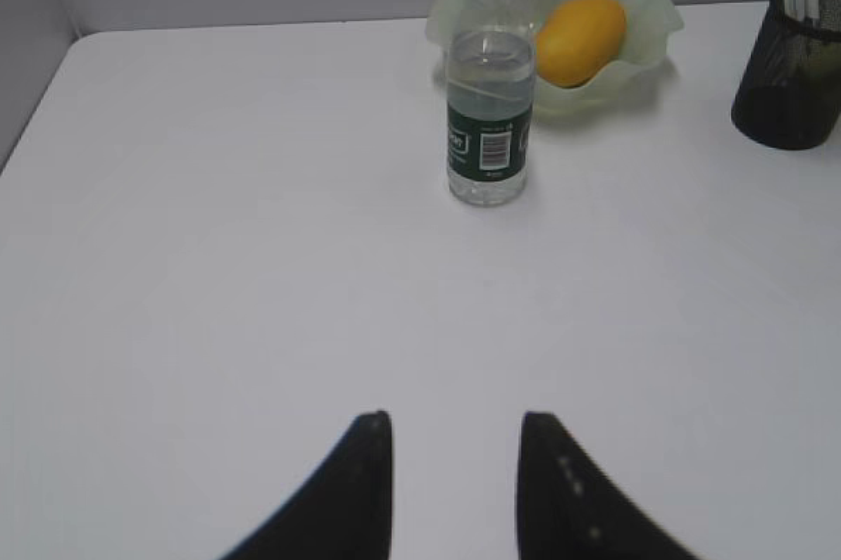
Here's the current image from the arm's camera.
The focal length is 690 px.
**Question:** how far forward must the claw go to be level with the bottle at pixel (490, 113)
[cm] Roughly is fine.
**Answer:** Estimated 34 cm.

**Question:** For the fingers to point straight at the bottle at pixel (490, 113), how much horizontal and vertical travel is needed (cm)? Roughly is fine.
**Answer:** 3 cm right and 1 cm up to line up with the bottle at pixel (490, 113).

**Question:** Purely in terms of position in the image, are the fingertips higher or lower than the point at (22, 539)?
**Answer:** In the image, the fingertips appear higher than the point at (22, 539).

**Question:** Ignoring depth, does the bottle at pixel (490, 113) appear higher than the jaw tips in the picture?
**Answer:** Yes.

